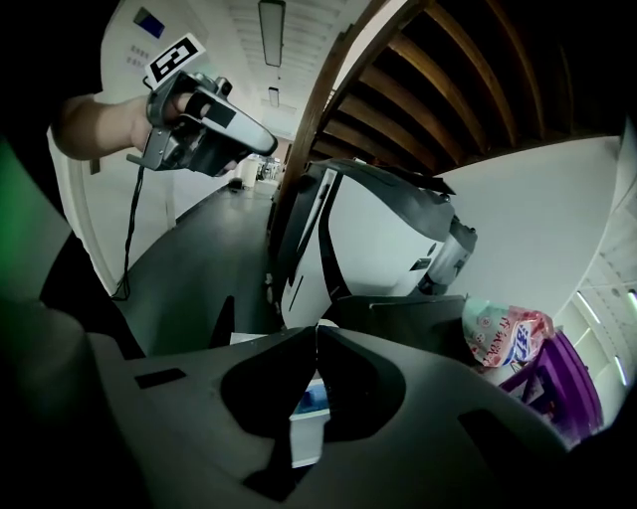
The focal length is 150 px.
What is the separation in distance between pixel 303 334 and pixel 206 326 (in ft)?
3.325

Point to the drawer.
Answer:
[307, 403]

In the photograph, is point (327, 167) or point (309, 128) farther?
point (309, 128)

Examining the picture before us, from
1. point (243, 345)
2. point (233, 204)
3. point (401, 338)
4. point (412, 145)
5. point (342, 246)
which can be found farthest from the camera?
point (233, 204)

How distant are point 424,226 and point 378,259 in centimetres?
16.2

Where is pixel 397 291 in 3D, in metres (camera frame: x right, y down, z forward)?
(0.298, 0.141, 0.508)

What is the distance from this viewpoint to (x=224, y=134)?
112 mm

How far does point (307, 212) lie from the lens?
631 millimetres

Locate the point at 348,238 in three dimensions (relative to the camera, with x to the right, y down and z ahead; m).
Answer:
(0.099, -0.049, 0.460)

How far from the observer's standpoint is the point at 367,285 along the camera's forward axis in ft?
1.480

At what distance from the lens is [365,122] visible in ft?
2.965

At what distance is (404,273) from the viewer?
1.483 feet

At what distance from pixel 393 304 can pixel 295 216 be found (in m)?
0.626

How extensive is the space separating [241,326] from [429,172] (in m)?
2.229

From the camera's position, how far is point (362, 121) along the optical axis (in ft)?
2.943

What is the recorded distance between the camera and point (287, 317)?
74.4cm

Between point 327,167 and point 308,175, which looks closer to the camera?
point 327,167

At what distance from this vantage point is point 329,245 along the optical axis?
0.511 meters
